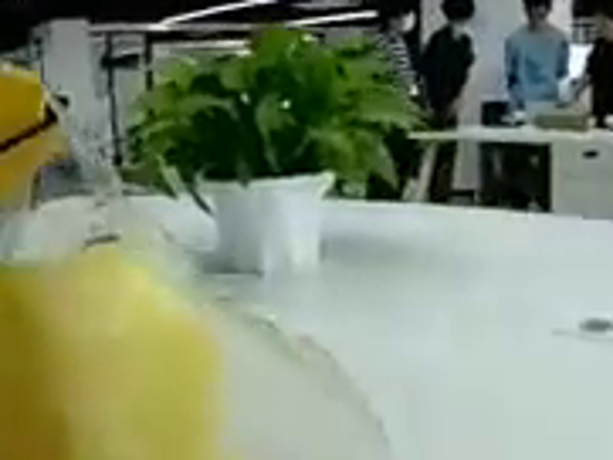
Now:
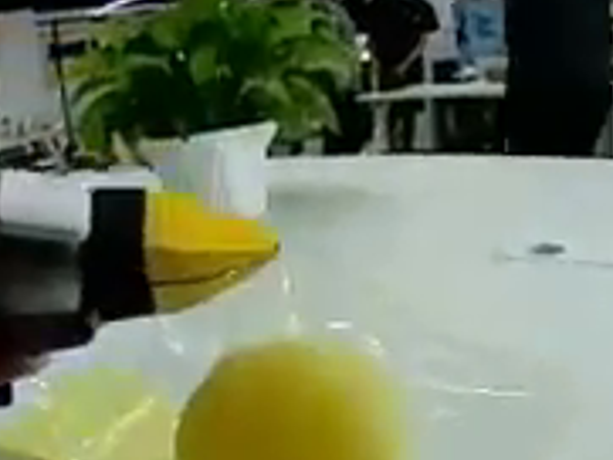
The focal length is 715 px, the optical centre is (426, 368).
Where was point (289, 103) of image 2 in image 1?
[350, 153]
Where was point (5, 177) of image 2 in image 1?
moved
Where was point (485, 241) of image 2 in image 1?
[528, 301]
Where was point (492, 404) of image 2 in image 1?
out of view
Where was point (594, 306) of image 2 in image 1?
out of view
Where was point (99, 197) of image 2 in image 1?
moved
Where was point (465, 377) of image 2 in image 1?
[500, 443]
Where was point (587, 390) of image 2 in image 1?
out of view
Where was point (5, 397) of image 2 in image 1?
moved
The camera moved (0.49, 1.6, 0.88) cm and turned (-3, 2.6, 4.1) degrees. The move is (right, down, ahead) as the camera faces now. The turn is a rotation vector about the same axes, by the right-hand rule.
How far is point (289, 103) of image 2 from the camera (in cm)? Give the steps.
In image 1: (350, 153)
Lens distortion: too large to triangulate
Estimated depth ≈ 82.3 cm
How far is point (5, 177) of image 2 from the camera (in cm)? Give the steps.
In image 1: it moved, so can't triangulate
Estimated depth ≈ 18.6 cm
